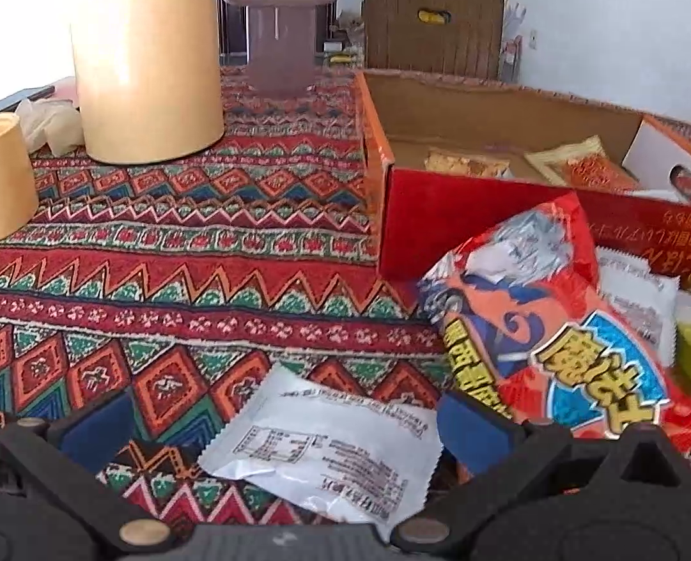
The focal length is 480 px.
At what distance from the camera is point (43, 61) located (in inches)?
92.59

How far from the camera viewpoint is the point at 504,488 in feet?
0.236

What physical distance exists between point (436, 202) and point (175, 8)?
272 millimetres

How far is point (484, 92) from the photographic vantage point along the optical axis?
42.7cm

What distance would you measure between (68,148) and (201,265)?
0.263 m

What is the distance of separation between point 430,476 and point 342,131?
1.262 ft

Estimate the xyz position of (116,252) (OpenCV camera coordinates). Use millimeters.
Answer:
(-146, -18, 282)

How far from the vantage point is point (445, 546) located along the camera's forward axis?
58 millimetres

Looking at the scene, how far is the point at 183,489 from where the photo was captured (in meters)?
0.162

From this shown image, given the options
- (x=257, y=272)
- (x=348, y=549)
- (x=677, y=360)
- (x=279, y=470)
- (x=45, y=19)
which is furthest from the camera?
(x=45, y=19)

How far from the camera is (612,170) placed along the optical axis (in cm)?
39.0

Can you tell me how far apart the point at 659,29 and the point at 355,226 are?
132.0cm

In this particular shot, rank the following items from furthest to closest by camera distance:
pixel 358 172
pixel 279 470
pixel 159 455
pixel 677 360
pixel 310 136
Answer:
1. pixel 310 136
2. pixel 358 172
3. pixel 677 360
4. pixel 159 455
5. pixel 279 470

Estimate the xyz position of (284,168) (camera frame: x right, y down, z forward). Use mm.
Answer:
(-50, -94, 390)

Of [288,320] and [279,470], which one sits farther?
[288,320]

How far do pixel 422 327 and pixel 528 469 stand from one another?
17.0 centimetres

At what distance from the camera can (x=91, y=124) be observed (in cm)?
37.1

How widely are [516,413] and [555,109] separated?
0.386 m

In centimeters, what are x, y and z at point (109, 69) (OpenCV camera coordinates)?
(-19.3, -17.9, 33.7)

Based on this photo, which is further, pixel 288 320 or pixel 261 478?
pixel 288 320

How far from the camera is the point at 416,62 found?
48.39 inches

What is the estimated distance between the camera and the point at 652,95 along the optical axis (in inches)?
43.31

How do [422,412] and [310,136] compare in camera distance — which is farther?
[310,136]
